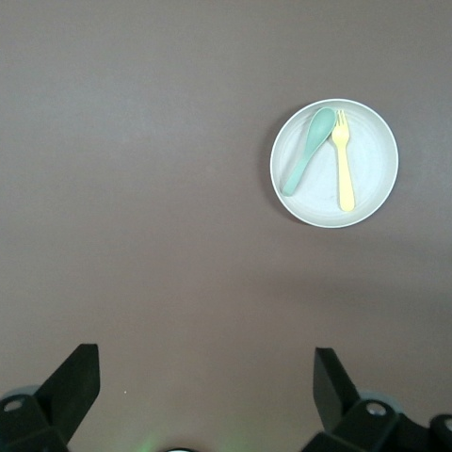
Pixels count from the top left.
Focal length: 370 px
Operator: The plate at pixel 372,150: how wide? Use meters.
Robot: I'd put it at 0.199 m.
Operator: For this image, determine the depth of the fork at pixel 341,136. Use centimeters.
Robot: Looks like 56.8 cm.
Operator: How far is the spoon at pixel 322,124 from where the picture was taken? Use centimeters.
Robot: Estimated at 56.4 cm.
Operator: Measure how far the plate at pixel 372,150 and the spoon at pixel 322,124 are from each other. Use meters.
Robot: I get 0.094 m.
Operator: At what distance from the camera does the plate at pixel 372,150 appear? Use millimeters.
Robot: About 582 mm from the camera.
